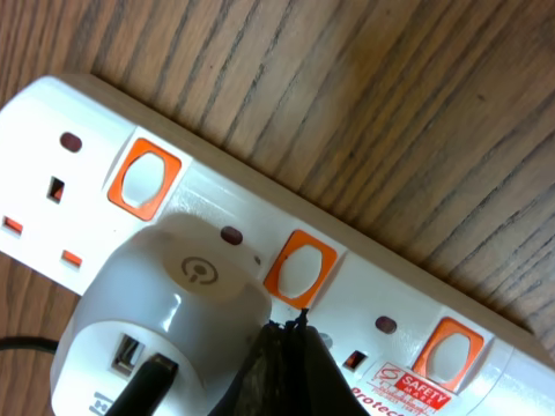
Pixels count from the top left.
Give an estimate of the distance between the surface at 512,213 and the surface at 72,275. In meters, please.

0.147 metres.

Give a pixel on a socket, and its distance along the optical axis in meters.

31,145, 0.112 metres

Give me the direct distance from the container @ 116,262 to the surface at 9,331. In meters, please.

I can't tell, because I don't see any container.

